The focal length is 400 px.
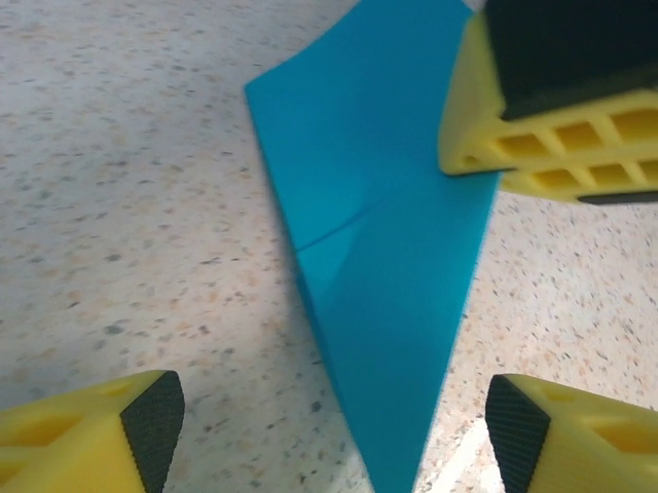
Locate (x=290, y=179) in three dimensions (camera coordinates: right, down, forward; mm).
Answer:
(-16, -28, 170)

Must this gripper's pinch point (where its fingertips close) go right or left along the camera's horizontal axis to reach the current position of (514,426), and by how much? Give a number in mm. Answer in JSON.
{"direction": "right", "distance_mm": 36}

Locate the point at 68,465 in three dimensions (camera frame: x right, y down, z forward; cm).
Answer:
(-3.7, 3.1, 5.6)

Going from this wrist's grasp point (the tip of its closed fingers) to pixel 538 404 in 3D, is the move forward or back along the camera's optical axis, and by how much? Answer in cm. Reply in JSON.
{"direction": "back", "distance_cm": 2.0}

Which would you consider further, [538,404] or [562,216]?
[562,216]

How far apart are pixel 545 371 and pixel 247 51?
209mm

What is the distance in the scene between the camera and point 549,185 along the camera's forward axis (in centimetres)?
10.6

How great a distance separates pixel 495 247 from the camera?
19.7 centimetres

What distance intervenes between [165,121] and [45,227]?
0.064m

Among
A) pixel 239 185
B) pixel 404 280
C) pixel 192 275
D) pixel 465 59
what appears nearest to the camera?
pixel 465 59

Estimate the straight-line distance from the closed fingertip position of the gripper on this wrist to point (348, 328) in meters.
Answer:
0.038

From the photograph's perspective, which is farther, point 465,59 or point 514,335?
point 514,335

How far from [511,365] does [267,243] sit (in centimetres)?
11.6

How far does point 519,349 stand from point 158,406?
153 mm

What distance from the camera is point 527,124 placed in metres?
0.084

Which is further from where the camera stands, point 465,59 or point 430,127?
point 430,127

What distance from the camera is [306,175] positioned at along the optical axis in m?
0.168

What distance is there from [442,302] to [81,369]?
0.114 metres

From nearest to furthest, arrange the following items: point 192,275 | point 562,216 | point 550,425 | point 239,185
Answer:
point 550,425 < point 192,275 < point 239,185 < point 562,216

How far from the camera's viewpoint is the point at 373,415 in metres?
0.118

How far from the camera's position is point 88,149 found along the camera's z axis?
15.8 cm

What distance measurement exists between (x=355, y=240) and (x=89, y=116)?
4.80 inches

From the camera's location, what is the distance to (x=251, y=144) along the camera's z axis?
0.593 ft

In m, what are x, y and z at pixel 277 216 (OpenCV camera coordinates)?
(-0.022, -0.013, 0.169)

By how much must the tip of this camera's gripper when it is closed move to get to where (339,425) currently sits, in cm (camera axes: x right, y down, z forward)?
(0.3, 3.0, 4.9)

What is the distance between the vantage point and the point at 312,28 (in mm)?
225

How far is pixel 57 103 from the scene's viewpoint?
162mm
